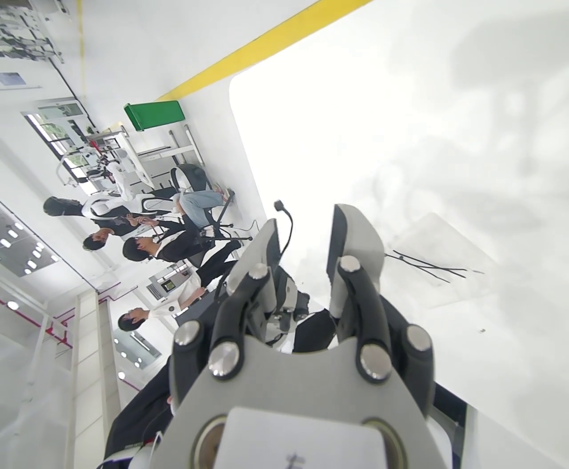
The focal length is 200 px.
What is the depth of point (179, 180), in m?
2.656
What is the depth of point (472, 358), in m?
0.297
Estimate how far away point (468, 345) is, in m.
0.291
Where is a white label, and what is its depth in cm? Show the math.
Position in the image: (306, 437)
Opposite edges: (221, 438), (383, 438)
Span in the image = 383 - 221 = 162 px
Physical span ~ 3.6 cm
Depth = focal length * physical span / span in the image = 200 * 3.6 / 162 = 4.4 cm
